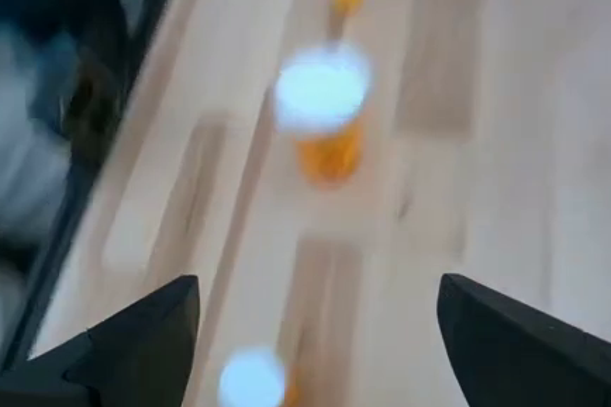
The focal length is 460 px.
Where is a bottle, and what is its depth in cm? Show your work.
Position in the image: (321, 89)
Opposite edges: (276, 115), (362, 115)
Size in pixels = 362 − 276 = 86 px
Actual size ≈ 4.2 cm
Depth = focal length × actual size / size in pixels = 460 × 4.2 / 86 = 22.5 cm
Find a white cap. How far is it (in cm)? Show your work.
Position in the image: (252, 378)
Opposite edges: (220, 386), (285, 386)
Size in pixels = 285 − 220 = 65 px
Actual size ≈ 2.6 cm
Depth = focal length × actual size / size in pixels = 460 × 2.6 / 65 = 18.4 cm
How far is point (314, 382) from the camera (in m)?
0.235
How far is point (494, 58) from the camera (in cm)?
29.2
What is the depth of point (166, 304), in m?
0.087
